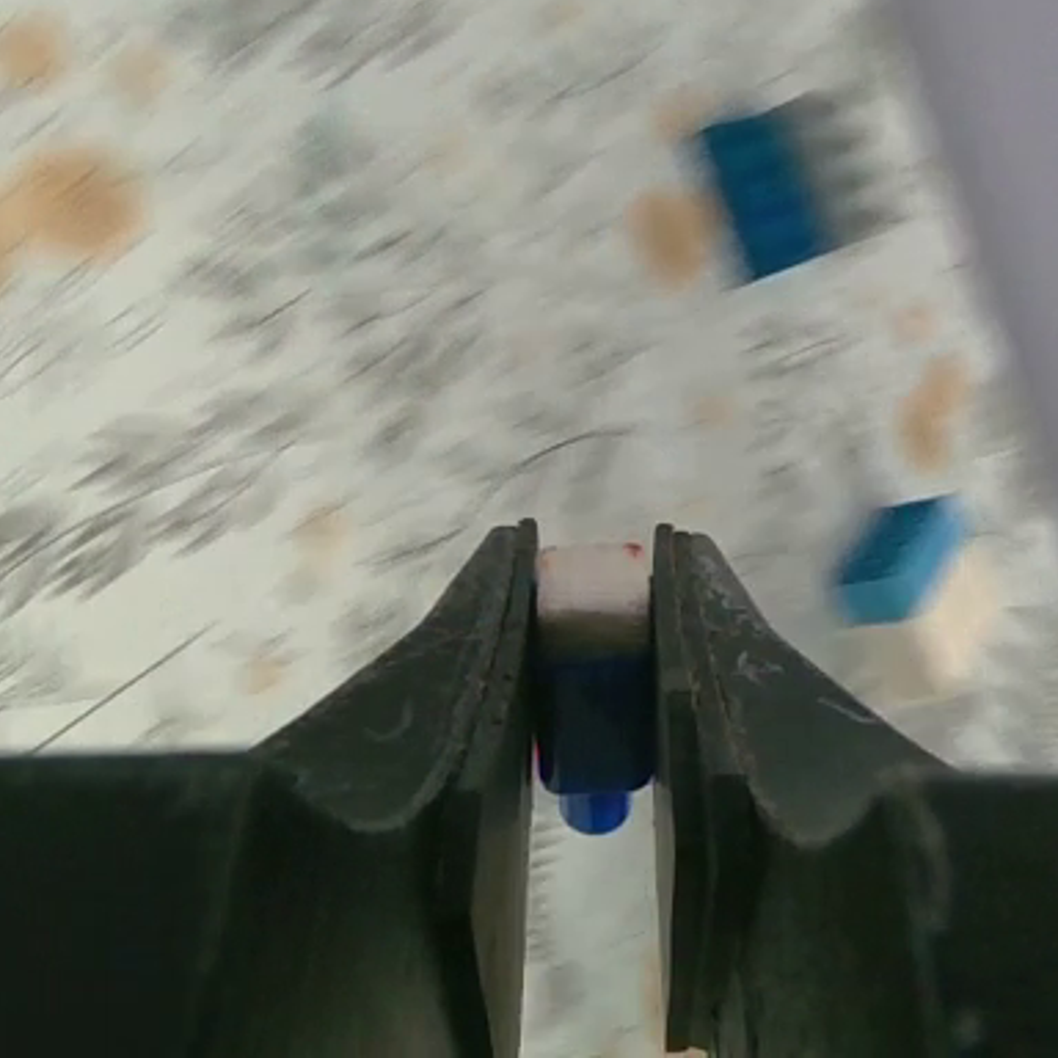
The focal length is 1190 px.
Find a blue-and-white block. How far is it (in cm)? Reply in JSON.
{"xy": [910, 582], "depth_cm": 47.3}
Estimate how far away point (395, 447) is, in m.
0.343
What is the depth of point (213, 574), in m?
0.295
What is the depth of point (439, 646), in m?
0.101
